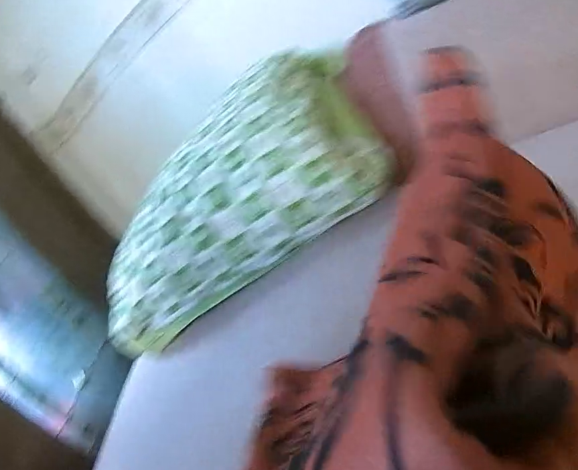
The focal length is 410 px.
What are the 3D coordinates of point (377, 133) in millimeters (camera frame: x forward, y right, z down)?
(589, 124, -151)

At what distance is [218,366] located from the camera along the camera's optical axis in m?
0.514

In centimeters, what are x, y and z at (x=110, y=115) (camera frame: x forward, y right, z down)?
(105.7, -51.3, -34.5)

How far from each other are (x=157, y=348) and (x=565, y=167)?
0.647 m

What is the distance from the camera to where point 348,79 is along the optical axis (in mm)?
655

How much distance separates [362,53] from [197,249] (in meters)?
0.405

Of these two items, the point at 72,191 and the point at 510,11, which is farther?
the point at 72,191

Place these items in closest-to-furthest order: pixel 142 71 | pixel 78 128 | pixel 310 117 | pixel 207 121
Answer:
pixel 310 117 < pixel 207 121 < pixel 142 71 < pixel 78 128

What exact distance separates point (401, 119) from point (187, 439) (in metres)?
0.517

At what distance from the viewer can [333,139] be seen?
526 millimetres

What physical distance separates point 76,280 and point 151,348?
55.9cm

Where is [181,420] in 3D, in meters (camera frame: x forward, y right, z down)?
(0.477, -0.147, 0.226)

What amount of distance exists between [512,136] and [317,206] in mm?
292

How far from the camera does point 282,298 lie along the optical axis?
0.534 m

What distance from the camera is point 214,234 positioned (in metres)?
0.561

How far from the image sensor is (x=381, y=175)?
0.526 m

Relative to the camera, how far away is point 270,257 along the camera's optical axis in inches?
22.32

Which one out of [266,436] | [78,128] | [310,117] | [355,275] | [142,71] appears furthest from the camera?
[78,128]

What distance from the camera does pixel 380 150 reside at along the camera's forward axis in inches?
21.27

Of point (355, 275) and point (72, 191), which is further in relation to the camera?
point (72, 191)

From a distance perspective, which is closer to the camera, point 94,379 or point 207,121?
point 207,121

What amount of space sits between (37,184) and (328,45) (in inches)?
34.25

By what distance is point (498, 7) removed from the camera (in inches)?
19.18
